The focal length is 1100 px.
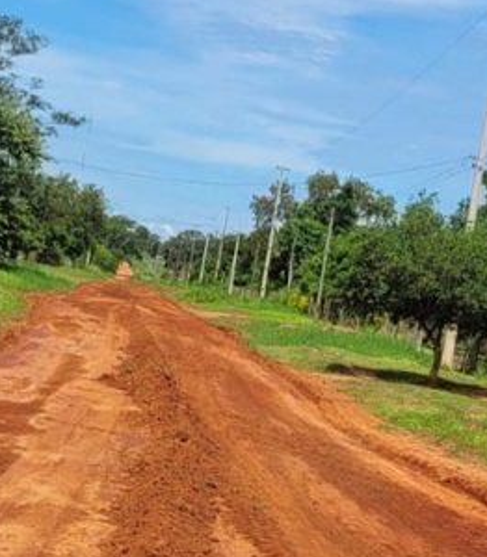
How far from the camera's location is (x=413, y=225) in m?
26.9

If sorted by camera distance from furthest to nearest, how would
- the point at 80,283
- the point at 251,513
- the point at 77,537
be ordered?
the point at 80,283 > the point at 251,513 > the point at 77,537

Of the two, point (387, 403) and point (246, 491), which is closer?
point (246, 491)

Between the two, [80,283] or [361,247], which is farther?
[80,283]

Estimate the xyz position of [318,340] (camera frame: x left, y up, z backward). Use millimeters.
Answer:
(-2529, -2101, -36833)

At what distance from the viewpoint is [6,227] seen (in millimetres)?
48146

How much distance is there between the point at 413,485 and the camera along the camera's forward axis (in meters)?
11.3

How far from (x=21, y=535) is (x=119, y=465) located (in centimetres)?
275

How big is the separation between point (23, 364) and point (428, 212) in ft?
44.4

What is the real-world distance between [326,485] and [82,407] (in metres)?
3.73

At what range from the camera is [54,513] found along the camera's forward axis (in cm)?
746

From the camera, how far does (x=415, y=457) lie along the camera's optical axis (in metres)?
13.6

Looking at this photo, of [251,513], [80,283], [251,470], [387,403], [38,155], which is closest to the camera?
[251,513]

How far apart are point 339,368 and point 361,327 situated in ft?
88.6

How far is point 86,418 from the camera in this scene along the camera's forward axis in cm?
1198

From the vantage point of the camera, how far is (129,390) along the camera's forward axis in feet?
49.2

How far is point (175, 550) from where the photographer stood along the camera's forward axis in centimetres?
690

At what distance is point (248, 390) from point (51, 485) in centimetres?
943

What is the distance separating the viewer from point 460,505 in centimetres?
1056

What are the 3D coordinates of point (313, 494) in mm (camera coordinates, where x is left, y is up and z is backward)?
(-622, -1930, -9647)

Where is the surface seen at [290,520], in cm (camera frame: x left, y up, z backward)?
(-37, -189, -840)

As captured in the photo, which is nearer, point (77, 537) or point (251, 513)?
point (77, 537)

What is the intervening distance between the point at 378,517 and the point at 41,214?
6429cm
